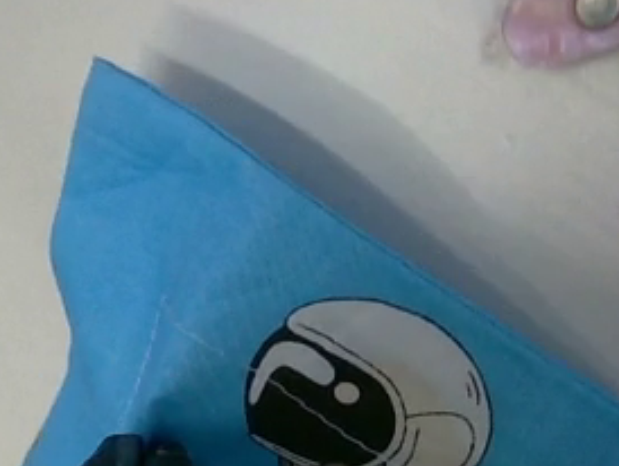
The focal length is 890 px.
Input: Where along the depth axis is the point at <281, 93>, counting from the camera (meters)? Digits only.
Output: 0.145
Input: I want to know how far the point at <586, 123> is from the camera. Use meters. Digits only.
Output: 0.127
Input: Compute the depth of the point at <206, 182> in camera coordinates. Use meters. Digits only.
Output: 0.139
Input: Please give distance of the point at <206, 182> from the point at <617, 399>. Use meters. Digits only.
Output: 0.068
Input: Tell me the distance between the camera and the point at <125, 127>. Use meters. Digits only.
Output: 0.144
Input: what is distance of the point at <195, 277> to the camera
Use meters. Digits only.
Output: 0.138
